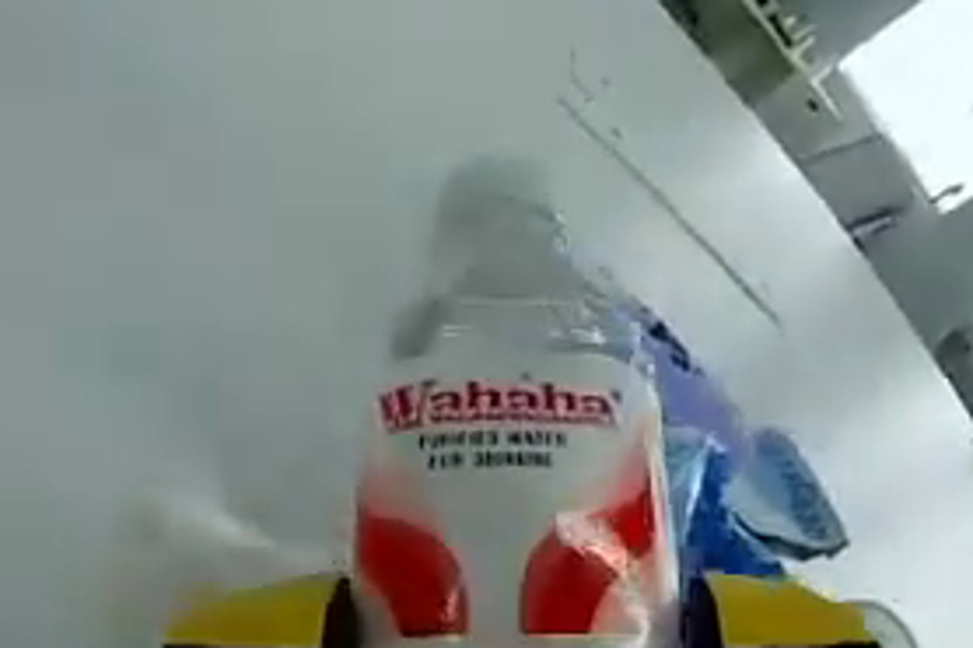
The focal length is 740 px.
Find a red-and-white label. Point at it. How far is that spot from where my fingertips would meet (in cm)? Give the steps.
Where the fingertips would meet: at (508, 543), depth: about 12.4 cm
Red-and-white label: at (512, 520), depth: about 9.5 cm
Forward = object depth - fingertip depth = 9.5 - 12.4 = -2.9 cm
Right of the fingertips: about 0.1 cm
Down from the fingertips: about -1.5 cm
Distance = sqrt(forward^2 + right^2 + down^2) = sqrt((-2.9)^2 + 0.1^2 + (-1.5)^2) = 3.3 cm
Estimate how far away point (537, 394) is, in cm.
10.6
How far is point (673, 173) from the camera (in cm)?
59.0
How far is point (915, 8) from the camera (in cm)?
408.5
